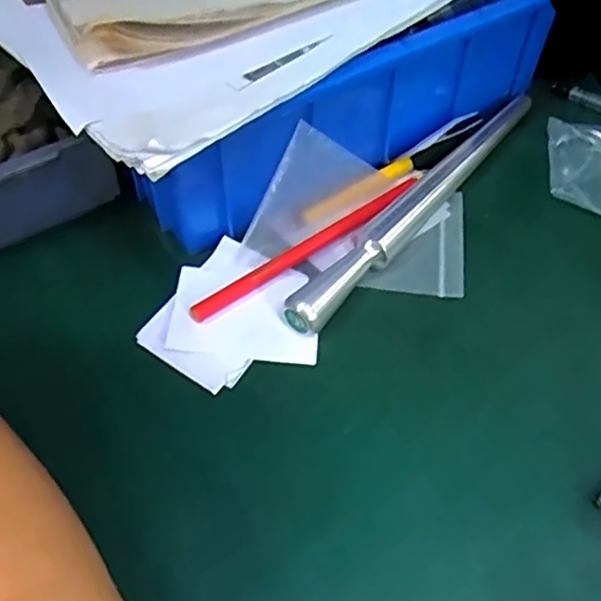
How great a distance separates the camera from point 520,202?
37.6cm

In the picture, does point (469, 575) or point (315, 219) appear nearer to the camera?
point (469, 575)

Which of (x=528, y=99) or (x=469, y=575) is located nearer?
(x=469, y=575)

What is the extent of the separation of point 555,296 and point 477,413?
0.083 m

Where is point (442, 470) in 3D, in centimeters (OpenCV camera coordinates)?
(6.2, 7.4, 28.1)

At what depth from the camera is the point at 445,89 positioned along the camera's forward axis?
14.85 inches

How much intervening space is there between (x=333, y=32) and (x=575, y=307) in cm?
18.5

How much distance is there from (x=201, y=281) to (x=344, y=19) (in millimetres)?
151

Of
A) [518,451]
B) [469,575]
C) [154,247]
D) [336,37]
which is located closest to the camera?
[469,575]

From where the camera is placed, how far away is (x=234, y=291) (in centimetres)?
33.1

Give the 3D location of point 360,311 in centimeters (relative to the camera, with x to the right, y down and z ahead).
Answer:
(3.2, 0.6, 33.5)

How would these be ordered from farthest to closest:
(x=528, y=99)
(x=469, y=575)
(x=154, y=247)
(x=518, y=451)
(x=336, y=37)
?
(x=528, y=99)
(x=154, y=247)
(x=336, y=37)
(x=518, y=451)
(x=469, y=575)

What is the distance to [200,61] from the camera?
31.4 cm

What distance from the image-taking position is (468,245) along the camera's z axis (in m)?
0.355

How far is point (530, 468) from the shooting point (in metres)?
0.281

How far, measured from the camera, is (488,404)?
0.300 metres

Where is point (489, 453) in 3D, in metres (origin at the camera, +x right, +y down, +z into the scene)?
(0.084, 0.068, 0.286)

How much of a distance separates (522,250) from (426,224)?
5.4 cm

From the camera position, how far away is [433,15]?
0.339 m

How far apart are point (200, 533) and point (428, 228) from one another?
20.4 centimetres

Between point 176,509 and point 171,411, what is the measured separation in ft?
0.160

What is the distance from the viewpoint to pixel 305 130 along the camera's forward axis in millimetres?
329

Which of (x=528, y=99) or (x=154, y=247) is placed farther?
(x=528, y=99)
